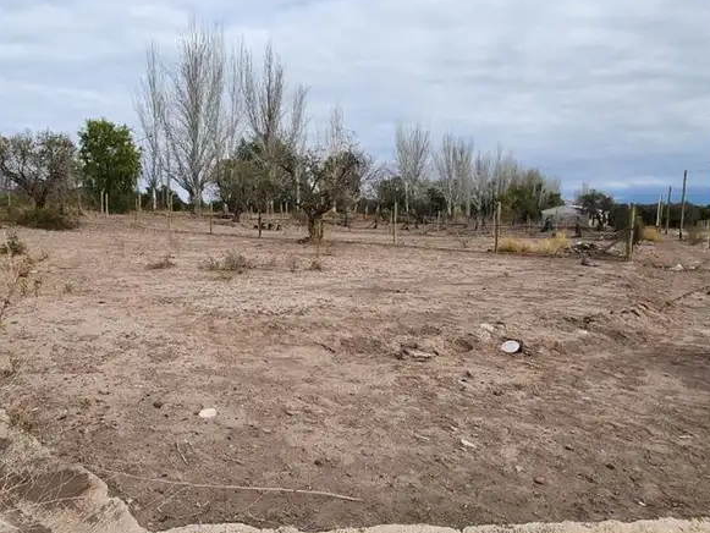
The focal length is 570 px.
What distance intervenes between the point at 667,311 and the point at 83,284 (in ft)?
25.9

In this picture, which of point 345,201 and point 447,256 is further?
point 345,201

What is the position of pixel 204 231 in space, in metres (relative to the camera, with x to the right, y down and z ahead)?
(-6.07, -1.40, 22.00)

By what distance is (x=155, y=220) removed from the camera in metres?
27.3

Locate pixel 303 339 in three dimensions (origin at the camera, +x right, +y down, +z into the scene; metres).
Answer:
(-0.51, 0.68, 5.28)

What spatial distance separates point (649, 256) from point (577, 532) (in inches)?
622

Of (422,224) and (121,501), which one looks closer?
(121,501)

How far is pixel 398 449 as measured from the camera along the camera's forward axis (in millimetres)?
3163

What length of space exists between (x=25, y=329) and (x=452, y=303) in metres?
4.97

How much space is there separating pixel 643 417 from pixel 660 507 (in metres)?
1.25

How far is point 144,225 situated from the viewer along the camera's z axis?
75.8ft

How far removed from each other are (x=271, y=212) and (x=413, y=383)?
33.4m

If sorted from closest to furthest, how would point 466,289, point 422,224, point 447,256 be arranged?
point 466,289 < point 447,256 < point 422,224

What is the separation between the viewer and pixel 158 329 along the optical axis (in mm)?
5356

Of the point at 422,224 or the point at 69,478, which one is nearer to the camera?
the point at 69,478

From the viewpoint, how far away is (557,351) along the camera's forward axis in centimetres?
547

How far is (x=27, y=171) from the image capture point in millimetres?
19533

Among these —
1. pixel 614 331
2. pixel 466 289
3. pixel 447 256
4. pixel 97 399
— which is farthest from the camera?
pixel 447 256

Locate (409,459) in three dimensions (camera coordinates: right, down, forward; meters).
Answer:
(0.26, 1.00, 3.06)

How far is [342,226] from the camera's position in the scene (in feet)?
101

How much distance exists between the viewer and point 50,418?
3.17 metres

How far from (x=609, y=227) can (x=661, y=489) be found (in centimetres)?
3239

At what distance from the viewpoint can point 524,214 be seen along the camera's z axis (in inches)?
1633
